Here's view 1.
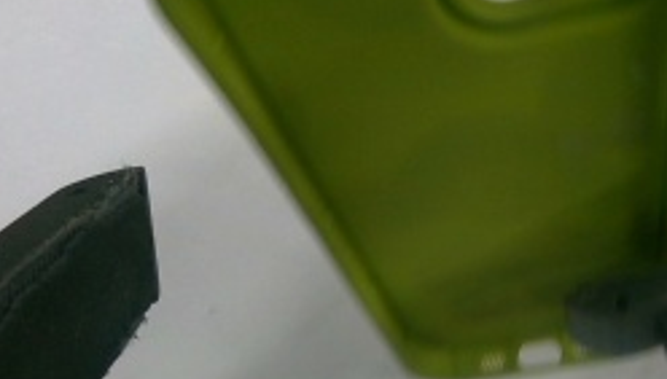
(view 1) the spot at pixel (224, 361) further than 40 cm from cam no
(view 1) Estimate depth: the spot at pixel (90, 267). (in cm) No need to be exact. about 7 cm
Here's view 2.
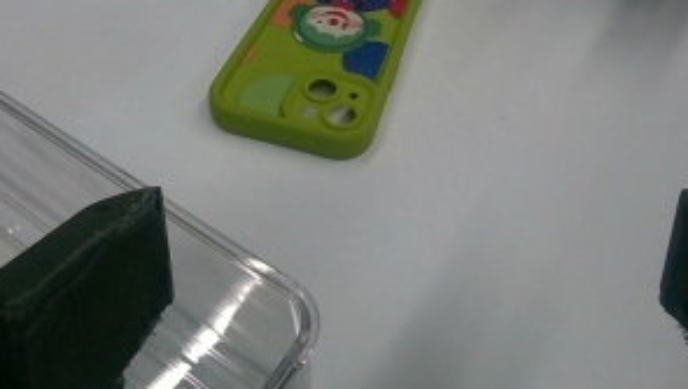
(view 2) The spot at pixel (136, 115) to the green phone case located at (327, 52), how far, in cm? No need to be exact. about 9 cm
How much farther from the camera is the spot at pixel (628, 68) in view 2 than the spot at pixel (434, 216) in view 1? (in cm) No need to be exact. 14 cm
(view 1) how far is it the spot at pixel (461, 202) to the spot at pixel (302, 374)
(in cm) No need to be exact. about 11 cm
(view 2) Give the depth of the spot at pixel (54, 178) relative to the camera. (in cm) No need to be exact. about 21 cm
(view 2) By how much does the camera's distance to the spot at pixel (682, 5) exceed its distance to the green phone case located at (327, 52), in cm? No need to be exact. about 6 cm
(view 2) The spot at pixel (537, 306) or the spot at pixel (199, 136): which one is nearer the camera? the spot at pixel (537, 306)
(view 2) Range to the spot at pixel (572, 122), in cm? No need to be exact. about 24 cm
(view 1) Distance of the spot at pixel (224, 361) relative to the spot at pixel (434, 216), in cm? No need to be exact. about 11 cm
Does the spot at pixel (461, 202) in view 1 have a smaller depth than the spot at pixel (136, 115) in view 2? yes
